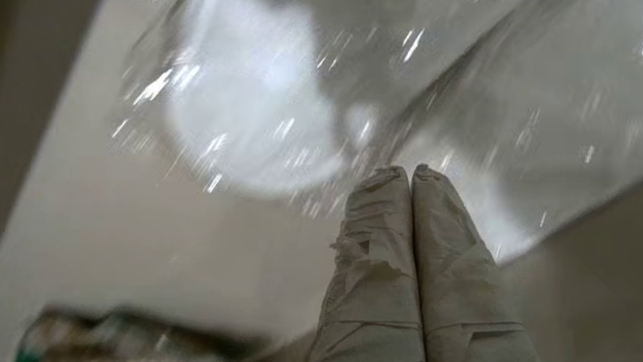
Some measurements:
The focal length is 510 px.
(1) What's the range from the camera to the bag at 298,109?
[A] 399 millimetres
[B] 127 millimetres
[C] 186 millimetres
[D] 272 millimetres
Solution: D
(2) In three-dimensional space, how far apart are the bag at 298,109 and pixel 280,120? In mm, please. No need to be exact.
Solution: 12 millimetres
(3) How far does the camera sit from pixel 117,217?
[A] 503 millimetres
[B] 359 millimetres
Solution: B
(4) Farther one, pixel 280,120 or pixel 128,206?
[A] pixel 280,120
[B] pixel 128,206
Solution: B
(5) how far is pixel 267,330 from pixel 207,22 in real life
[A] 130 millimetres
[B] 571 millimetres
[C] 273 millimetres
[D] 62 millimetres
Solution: C
